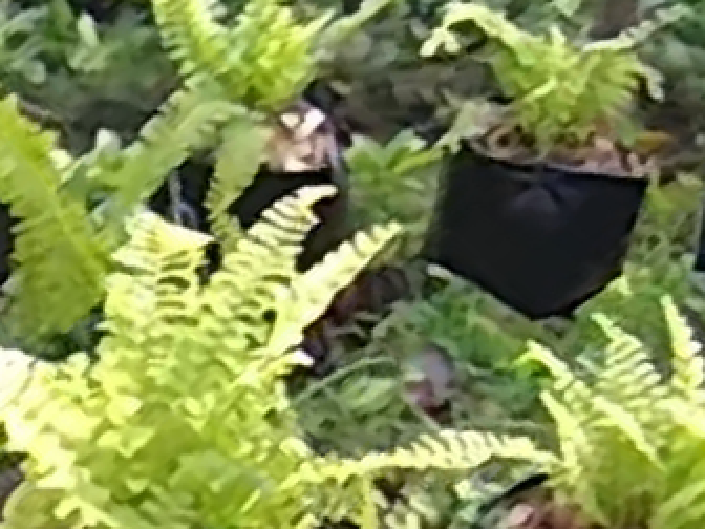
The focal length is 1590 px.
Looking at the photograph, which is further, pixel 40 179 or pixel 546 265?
pixel 546 265

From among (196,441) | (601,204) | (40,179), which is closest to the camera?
(196,441)

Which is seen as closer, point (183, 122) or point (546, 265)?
point (183, 122)

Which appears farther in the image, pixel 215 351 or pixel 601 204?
pixel 601 204

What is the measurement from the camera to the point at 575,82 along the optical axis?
4.025 ft

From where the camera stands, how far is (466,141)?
1.248 meters

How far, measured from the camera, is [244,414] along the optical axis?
744 millimetres

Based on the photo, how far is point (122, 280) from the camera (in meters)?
0.772

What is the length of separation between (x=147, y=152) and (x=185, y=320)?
1.434ft

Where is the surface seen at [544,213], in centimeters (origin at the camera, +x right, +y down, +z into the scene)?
(14.9, -4.0, 124.2)

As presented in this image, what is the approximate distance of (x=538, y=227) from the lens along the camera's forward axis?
126.1cm

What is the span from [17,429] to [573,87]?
661mm

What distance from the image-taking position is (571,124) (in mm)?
1238

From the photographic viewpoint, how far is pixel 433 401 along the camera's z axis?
235.4 cm

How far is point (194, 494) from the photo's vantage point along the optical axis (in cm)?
70.0

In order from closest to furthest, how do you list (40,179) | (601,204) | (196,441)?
(196,441) < (40,179) < (601,204)

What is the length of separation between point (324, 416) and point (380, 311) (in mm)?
321

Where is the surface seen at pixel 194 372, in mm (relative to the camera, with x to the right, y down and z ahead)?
(-72, 49, 725)

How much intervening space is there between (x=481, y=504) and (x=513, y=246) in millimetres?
486

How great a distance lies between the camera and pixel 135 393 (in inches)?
28.46

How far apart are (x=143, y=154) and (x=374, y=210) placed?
164.5cm

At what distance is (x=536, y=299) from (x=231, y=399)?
64.6 cm

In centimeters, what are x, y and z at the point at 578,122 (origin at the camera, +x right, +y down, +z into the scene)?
(17.4, -10.9, 124.1)
